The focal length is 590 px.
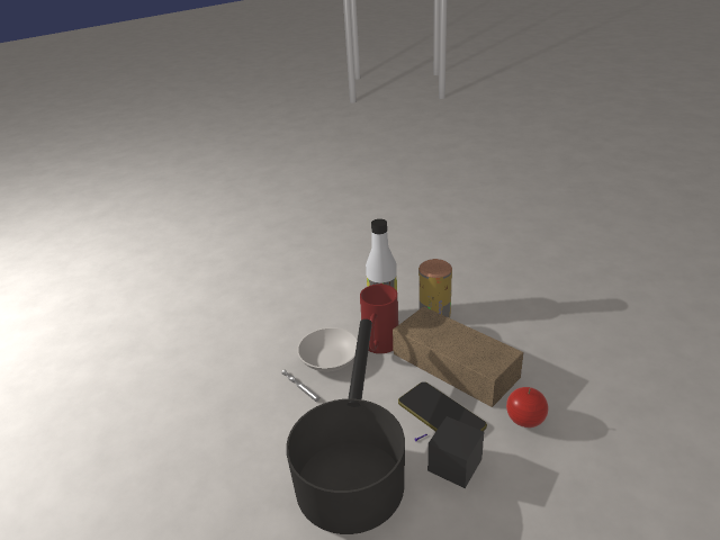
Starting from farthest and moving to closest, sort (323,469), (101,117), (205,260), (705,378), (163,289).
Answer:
(101,117) → (205,260) → (163,289) → (705,378) → (323,469)

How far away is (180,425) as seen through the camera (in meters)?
1.010

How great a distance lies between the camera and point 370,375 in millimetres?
1089

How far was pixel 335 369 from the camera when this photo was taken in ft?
3.531

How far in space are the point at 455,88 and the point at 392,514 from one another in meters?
2.156

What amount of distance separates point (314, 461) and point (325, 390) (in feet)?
0.527

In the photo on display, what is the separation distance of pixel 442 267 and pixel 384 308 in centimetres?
16.3

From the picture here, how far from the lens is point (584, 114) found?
2.230 meters

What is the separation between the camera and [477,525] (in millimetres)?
820

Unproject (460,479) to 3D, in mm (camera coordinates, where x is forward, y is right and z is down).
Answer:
(867, 149, 310)

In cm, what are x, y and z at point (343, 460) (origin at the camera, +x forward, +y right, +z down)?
(92.3, -2.6, 30.0)

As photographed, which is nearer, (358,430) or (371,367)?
(358,430)

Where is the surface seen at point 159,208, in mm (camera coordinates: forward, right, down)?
(1745, -597, -182)

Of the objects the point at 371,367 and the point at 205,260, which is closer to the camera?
the point at 371,367

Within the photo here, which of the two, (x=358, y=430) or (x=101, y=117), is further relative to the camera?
(x=101, y=117)

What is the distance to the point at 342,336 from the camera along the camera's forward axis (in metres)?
1.159

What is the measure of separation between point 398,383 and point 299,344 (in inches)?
8.07

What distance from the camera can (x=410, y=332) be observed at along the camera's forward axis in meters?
1.090

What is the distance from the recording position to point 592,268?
134.5 centimetres

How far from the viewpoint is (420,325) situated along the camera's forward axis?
1105mm

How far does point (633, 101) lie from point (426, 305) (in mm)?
1653

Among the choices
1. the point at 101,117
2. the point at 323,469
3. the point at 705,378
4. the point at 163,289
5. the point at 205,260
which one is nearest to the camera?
the point at 323,469

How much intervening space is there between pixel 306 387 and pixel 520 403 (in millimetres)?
372
